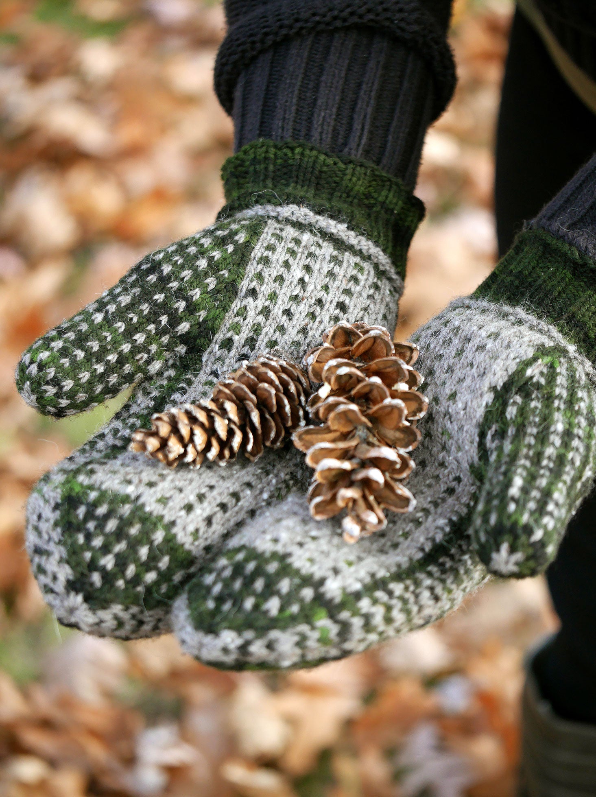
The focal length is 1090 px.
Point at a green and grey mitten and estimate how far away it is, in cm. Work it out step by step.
Position in the image: (180, 351)
Edges: (49, 602), (343, 160)
Span in pixels = sqrt((343 - 49)^2 + (602 - 160)^2) = 531 px
Actual span ≈ 22.8 cm
Depth = focal length * actual span / span in pixels = 1090 * 22.8 / 531 = 46.8 cm
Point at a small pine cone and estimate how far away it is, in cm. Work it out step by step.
Position in the image: (230, 418)
Edges: (132, 449), (308, 384)
Span in pixels = sqrt((308 - 132)^2 + (449 - 384)^2) = 188 px
Actual span ≈ 7.7 cm
Depth = focal length * actual span / span in pixels = 1090 * 7.7 / 188 = 44.6 cm
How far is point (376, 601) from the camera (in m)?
0.405
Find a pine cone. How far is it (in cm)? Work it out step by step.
Position in the image: (362, 426)
Edges: (354, 541), (366, 326)
Span in pixels = sqrt((366 - 354)^2 + (541 - 326)^2) = 215 px
Actual span ≈ 8.6 cm
Depth = focal length * actual span / span in pixels = 1090 * 8.6 / 215 = 43.6 cm
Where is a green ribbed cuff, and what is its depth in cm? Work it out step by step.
Position in the image: (325, 191)
Edges: (226, 160), (419, 222)
Span in pixels = sqrt((419 - 226)^2 + (222 - 160)^2) = 203 px
Actual span ≈ 9.3 cm
Depth = focal length * actual span / span in pixels = 1090 * 9.3 / 203 = 49.9 cm
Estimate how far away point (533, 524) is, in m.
0.390
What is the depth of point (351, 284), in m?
0.491
